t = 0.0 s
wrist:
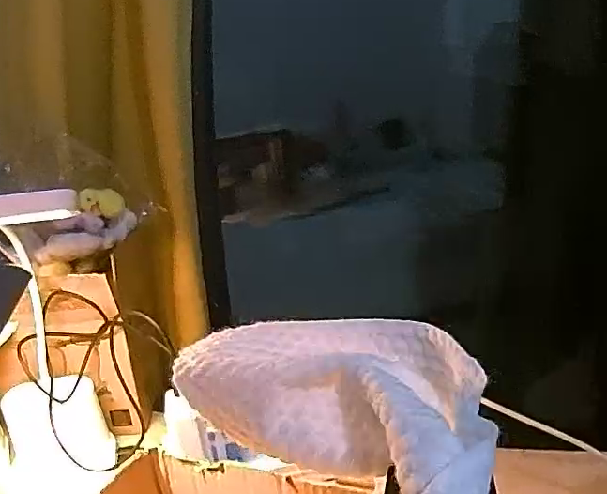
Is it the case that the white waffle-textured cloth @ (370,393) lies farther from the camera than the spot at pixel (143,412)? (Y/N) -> N
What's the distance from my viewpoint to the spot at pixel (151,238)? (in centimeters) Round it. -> about 58 centimeters
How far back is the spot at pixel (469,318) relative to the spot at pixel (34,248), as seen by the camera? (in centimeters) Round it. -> about 42 centimeters
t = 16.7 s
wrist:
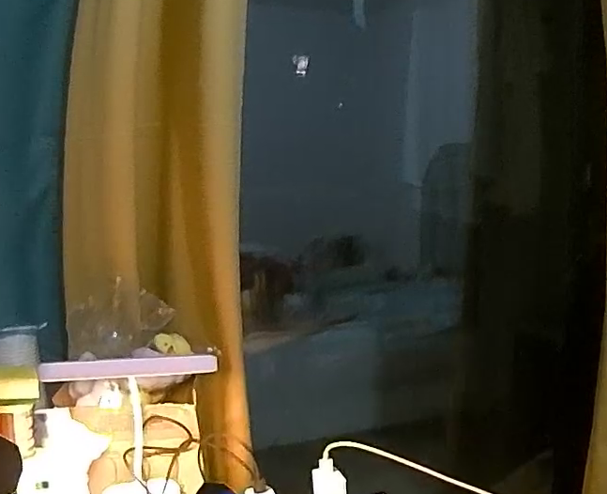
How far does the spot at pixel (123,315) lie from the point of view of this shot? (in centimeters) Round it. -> about 71 centimeters
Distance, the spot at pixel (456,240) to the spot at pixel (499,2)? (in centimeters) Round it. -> about 55 centimeters
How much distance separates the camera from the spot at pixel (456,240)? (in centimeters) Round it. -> about 115 centimeters
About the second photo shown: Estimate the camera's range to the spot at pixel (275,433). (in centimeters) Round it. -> about 103 centimeters
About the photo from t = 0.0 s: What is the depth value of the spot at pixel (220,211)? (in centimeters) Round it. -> about 83 centimeters
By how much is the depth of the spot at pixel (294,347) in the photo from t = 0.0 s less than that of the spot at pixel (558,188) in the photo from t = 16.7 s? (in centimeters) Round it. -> 101 centimeters
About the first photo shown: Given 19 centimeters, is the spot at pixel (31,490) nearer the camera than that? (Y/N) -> N
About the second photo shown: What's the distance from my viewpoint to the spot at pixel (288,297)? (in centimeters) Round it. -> about 104 centimeters
